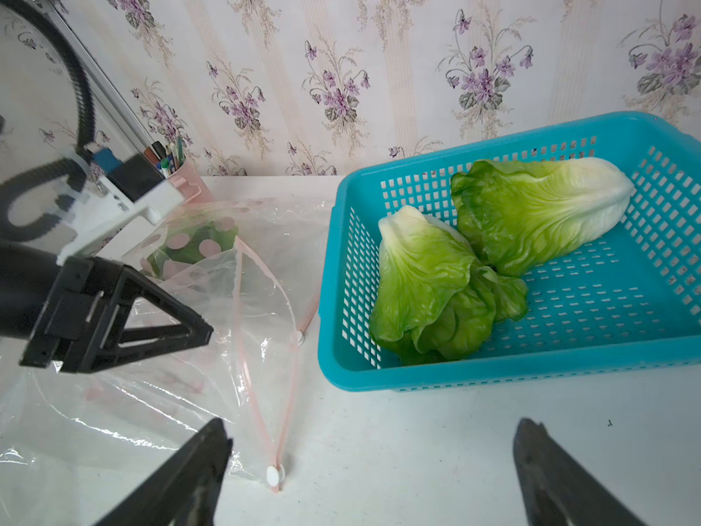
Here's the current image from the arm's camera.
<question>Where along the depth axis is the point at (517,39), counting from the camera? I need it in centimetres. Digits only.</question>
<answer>40.3</answer>
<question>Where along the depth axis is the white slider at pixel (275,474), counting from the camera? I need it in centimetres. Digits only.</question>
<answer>30.0</answer>
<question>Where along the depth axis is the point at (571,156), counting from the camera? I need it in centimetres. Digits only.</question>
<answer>35.3</answer>
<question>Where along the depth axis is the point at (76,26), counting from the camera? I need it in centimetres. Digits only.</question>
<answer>62.2</answer>
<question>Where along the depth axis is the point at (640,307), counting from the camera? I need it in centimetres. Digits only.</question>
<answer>29.1</answer>
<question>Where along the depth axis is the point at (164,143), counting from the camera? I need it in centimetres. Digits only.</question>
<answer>76.8</answer>
